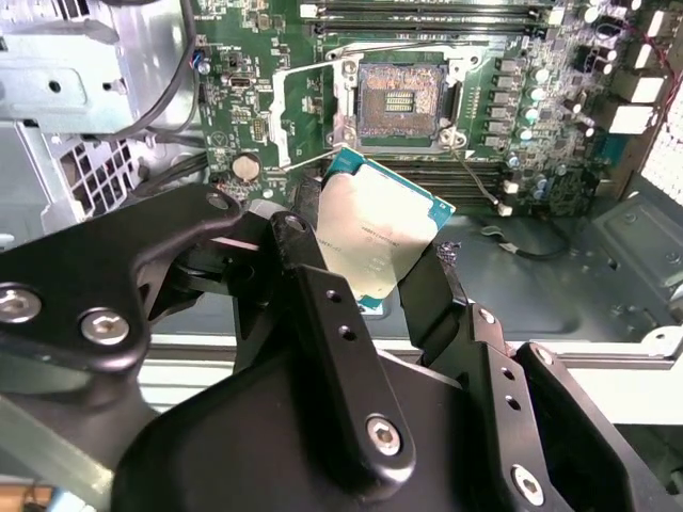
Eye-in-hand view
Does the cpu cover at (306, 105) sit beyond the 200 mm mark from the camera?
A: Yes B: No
A: Yes
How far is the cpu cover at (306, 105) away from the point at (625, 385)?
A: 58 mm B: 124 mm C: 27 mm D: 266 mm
D: 266 mm
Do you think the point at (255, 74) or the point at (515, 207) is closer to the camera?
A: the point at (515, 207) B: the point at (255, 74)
B: the point at (255, 74)
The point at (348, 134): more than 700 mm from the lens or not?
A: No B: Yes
A: No
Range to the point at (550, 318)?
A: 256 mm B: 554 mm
A: 256 mm
